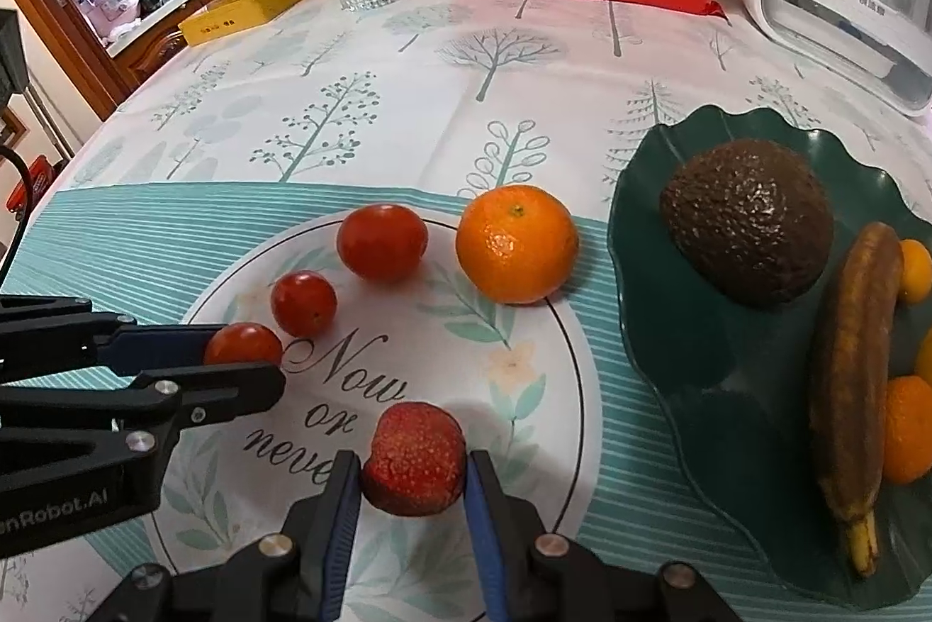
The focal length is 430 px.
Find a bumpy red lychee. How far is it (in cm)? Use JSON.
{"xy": [415, 468], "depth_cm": 11.0}
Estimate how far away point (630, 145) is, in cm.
19.1
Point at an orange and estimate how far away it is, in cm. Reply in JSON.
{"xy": [517, 240], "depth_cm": 13.8}
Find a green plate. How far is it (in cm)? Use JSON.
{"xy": [726, 369], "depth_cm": 12.3}
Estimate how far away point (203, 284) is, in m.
0.21
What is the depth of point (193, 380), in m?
0.12
